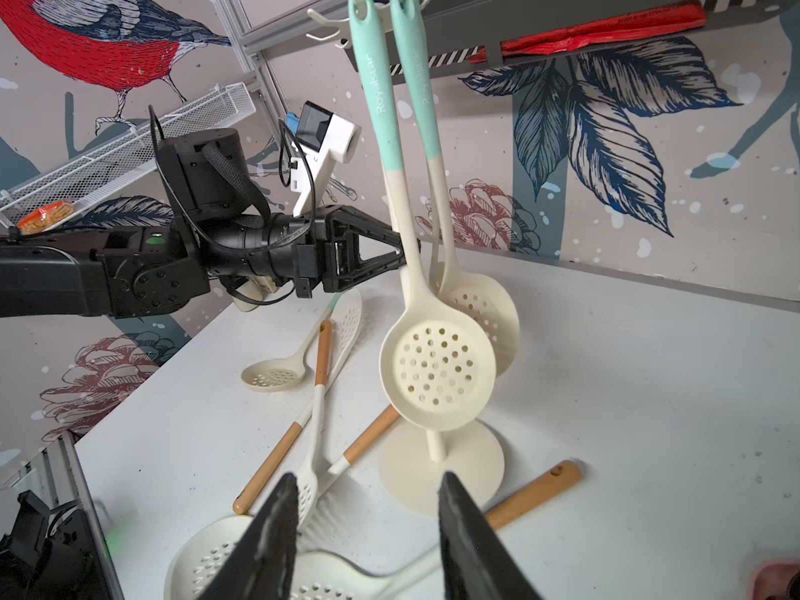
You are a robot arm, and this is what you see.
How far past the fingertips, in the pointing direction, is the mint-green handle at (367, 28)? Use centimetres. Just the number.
17.2

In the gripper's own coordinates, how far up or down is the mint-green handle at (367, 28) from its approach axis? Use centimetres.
13.0 up

